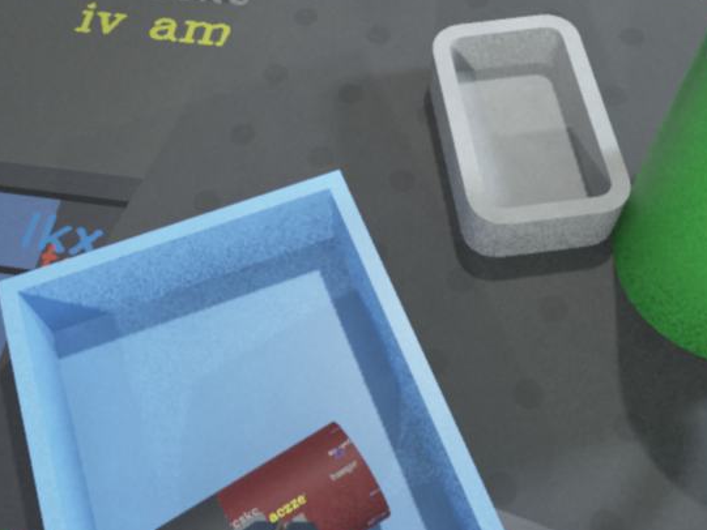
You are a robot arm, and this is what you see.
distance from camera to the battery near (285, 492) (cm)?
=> Roughly 22.8 cm from the viewpoint.
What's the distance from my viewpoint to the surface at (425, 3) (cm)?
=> Approximately 36.6 cm.
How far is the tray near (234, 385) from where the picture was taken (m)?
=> It's roughly 0.278 m from the lens.
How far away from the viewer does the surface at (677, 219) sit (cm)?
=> It's about 24.7 cm away.
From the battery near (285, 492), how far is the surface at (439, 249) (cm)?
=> Somewhere around 11.6 cm.
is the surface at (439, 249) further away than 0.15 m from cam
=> Yes.
